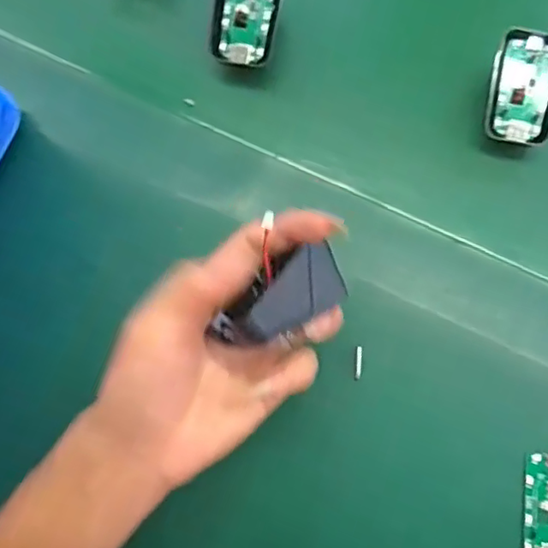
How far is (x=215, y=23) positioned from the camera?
386mm

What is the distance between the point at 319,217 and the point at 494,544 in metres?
0.221

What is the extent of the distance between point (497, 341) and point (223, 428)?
175 millimetres

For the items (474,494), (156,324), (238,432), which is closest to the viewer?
(156,324)

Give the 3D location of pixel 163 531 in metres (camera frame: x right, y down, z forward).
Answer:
(-0.062, 0.149, 0.327)

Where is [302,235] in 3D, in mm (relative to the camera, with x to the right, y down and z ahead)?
(14, -17, 251)

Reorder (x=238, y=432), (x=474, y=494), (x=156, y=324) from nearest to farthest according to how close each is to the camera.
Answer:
(x=156, y=324)
(x=238, y=432)
(x=474, y=494)

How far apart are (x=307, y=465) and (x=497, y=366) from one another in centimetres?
13.3

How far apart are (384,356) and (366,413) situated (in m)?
0.038

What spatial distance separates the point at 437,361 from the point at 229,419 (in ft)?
0.469

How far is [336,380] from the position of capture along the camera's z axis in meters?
0.358

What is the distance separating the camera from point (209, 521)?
13.24 inches

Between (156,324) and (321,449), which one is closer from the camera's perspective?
(156,324)

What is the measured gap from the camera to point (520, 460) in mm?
322

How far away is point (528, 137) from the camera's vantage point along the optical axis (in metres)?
0.359

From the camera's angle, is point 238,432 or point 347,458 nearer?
point 238,432

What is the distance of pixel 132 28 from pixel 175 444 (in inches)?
14.30

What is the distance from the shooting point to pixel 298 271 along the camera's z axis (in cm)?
25.7

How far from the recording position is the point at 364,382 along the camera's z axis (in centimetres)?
35.7

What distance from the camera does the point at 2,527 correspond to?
275 mm

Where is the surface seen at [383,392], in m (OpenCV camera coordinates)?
(0.071, 0.076, 0.354)

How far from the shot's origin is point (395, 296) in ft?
1.160
